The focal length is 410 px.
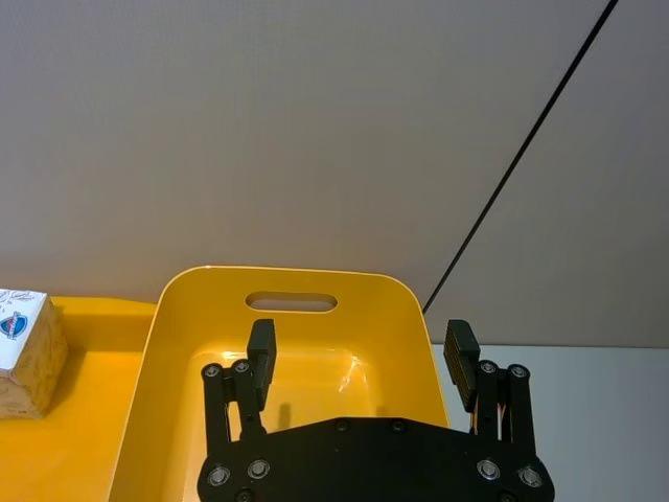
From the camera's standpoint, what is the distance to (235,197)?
0.273m

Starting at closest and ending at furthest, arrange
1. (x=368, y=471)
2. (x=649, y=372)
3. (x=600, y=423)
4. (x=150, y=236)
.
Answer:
(x=368, y=471), (x=150, y=236), (x=600, y=423), (x=649, y=372)

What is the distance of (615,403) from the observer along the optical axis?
0.450m

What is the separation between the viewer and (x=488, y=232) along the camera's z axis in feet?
1.035

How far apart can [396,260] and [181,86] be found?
204 millimetres

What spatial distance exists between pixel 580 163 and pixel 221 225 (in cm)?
24.7

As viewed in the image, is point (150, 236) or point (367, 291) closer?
point (150, 236)

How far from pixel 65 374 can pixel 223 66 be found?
31.3cm

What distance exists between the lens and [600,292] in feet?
1.292

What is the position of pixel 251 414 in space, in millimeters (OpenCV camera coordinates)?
(-28, 54, 134)

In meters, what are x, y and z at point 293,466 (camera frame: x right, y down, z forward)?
(-0.011, 0.057, 0.108)

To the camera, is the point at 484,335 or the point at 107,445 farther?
the point at 484,335

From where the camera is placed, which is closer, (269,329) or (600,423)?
(269,329)

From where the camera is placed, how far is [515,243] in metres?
0.328

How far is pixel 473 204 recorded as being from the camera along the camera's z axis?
0.956 feet

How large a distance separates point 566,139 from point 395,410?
25.2 centimetres

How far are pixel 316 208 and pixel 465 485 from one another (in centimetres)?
20.8

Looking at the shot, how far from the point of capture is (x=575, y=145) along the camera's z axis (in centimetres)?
25.5

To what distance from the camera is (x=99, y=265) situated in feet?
1.043

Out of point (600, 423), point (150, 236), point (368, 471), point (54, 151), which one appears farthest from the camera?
point (600, 423)

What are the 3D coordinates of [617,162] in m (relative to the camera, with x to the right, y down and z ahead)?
(0.185, -0.058, 0.268)

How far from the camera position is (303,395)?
0.390 metres

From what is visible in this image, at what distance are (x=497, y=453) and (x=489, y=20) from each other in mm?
188
